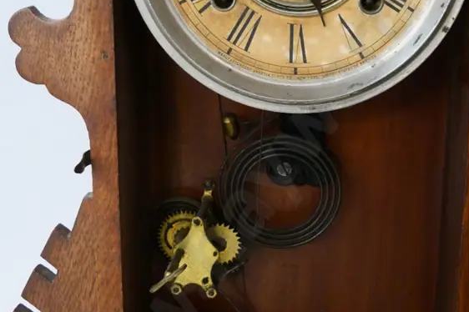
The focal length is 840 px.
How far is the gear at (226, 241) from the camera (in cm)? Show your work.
Edge pixels: (217, 223), (231, 262)
Actual size ~ 2.2 cm
Apparent size = sqrt((231 - 217)**2 + (262 - 223)**2) = 41 px
Distance from the camera = focal length * actual size / apparent size = 840 * 2.2 / 41 = 45.1 cm
